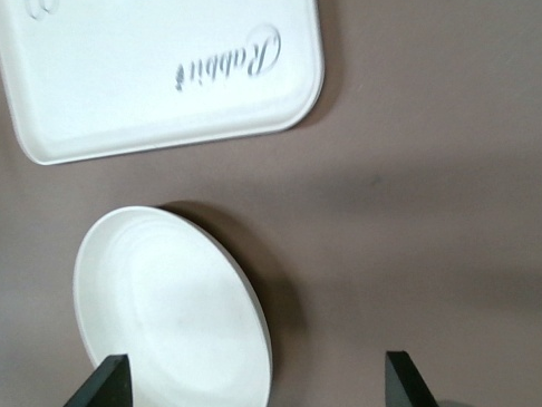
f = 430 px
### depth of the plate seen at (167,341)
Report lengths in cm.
37

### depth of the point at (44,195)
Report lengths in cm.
43

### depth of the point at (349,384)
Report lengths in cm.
28

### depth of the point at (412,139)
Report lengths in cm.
23

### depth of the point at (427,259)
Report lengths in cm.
24

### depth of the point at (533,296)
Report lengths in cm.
21

